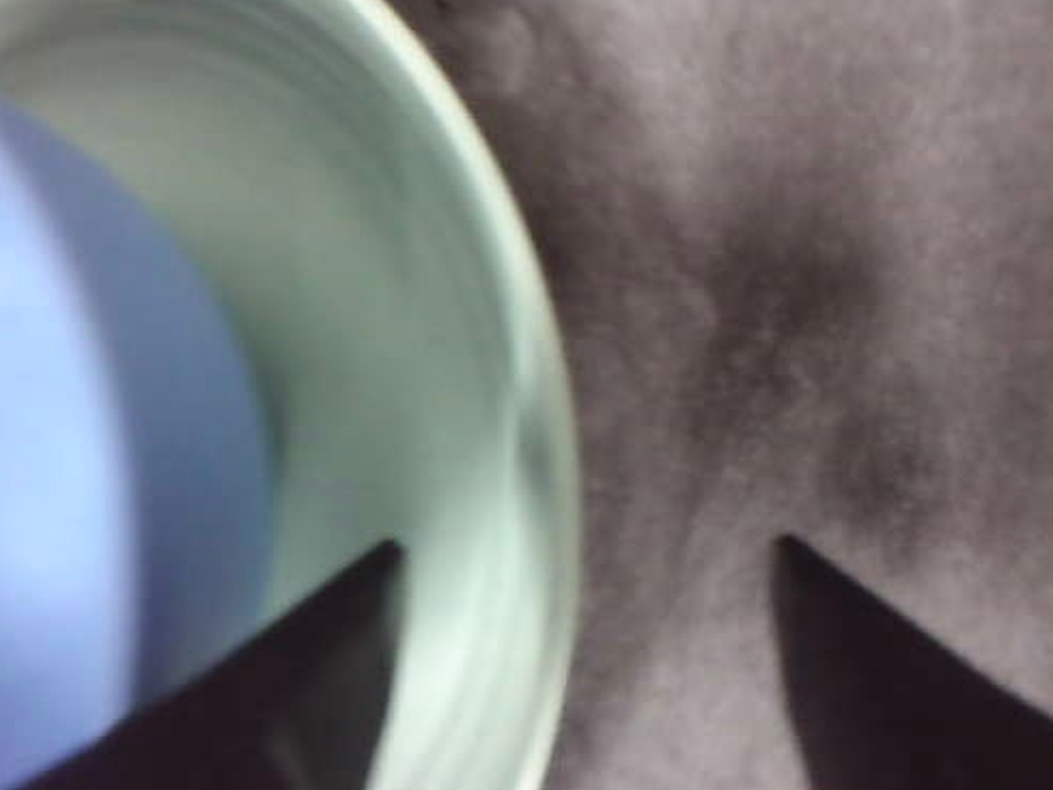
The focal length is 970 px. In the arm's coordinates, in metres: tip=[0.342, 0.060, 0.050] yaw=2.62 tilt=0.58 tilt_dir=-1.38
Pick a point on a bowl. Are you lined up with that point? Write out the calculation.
Bowl: at (29, 470)
Where the gripper would land: (648, 545)
Gap right in the image ~ -0.112 m
Gap up in the image ~ 0.007 m
Image right, in the arm's axes = (cos(yaw), sin(yaw)) = (cos(2.62), sin(2.62)) = (-0.867, 0.498)
Image up, in the arm's axes = (-sin(yaw), cos(yaw)) = (-0.498, -0.867)
Move = gap right * image right + gap up * image up = -0.112 * (-0.867, 0.498) + 0.007 * (-0.498, -0.867) = (0.094, -0.062) m
Target = tip + move = (0.342, 0.060) + (0.094, -0.062) = (0.436, -0.002) m
Length of the move = sqrt(0.094**2 + (-0.062)**2) = 0.113 m
Lined up (within 0.02 m)? 0.113 >= 0.02, so no
